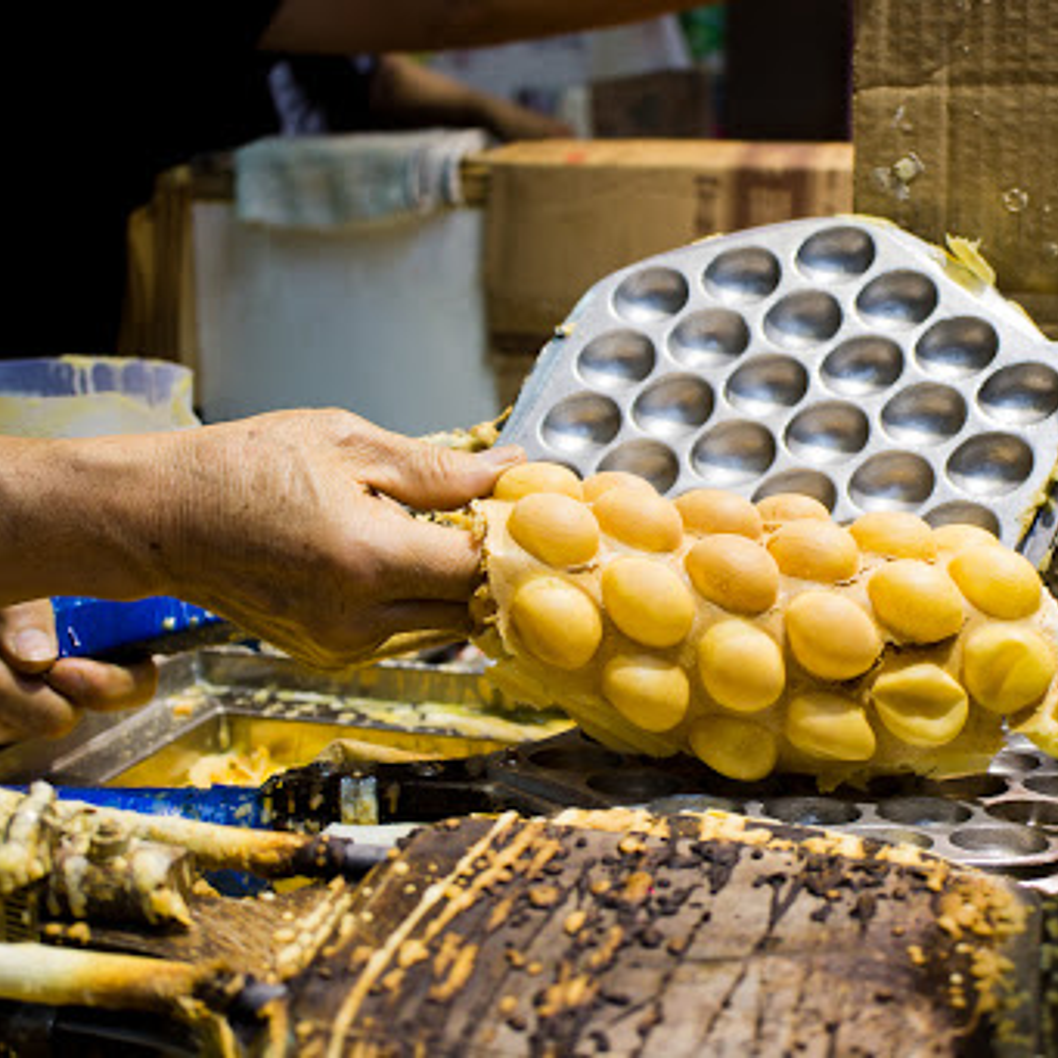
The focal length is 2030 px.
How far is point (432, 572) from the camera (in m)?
0.614
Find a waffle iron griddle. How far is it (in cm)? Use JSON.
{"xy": [826, 380], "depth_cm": 72.6}
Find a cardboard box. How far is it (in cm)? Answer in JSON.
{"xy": [628, 215], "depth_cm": 108.4}
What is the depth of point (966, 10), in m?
0.731
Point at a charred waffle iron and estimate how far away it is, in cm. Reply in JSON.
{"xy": [479, 941], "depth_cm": 51.1}
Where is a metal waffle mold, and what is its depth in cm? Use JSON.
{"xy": [895, 808], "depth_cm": 61.4}
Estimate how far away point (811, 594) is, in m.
0.601
